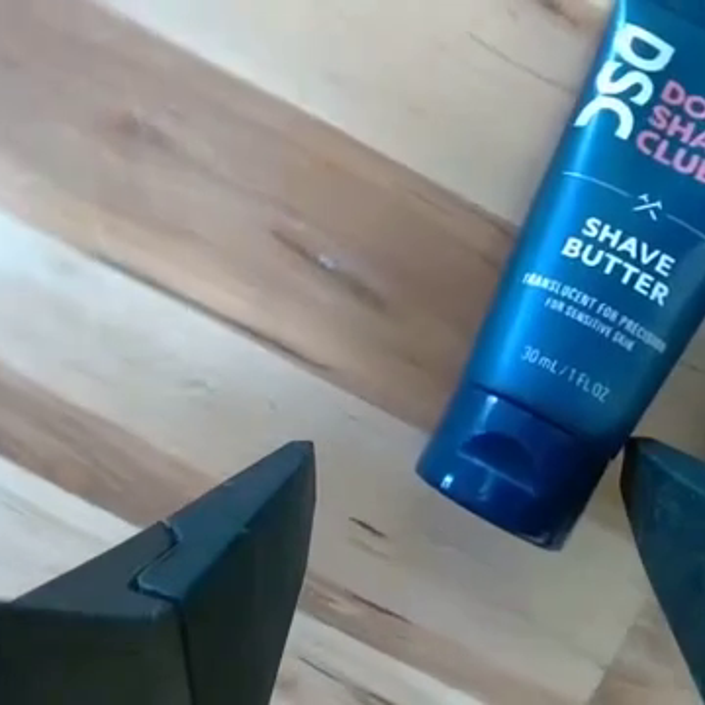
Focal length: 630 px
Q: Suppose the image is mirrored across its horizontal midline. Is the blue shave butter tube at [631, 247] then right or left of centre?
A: right
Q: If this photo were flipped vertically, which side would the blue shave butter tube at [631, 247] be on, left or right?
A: right
